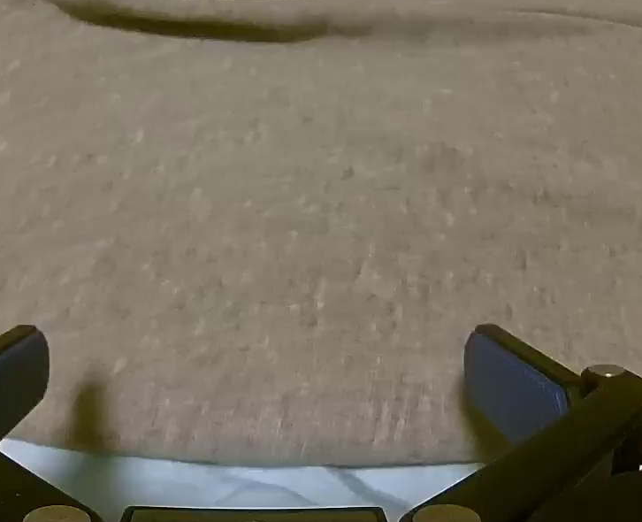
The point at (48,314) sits 20 cm from the camera.
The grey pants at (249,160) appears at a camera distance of 23 cm.
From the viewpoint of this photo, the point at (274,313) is 21 cm away.
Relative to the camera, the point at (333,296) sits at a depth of 21 cm.
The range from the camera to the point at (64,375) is 19 cm.
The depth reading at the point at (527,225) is 24 cm.
